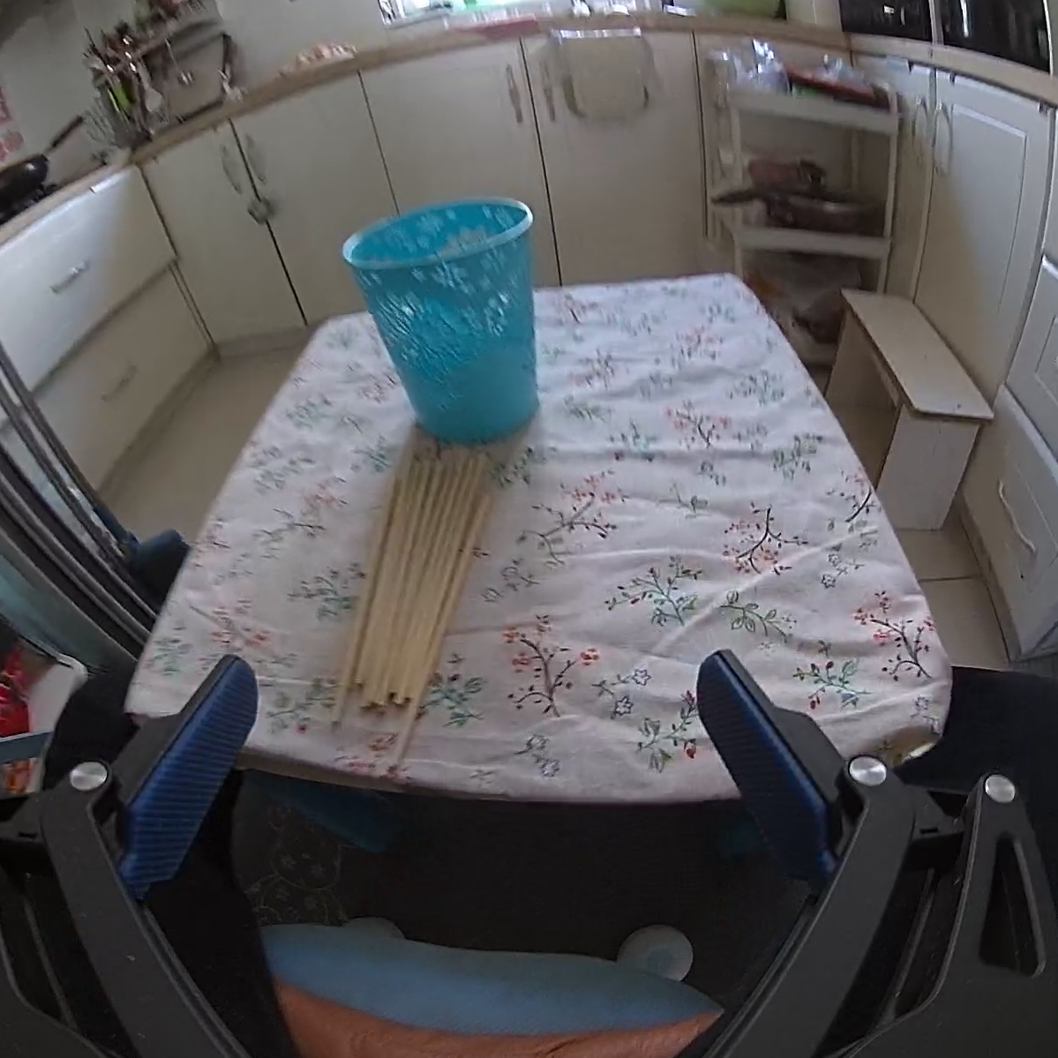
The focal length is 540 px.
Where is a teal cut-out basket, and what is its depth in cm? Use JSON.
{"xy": [445, 274], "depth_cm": 30.2}
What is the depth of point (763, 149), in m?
0.846
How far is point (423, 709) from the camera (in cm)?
26.8
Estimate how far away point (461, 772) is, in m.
0.239
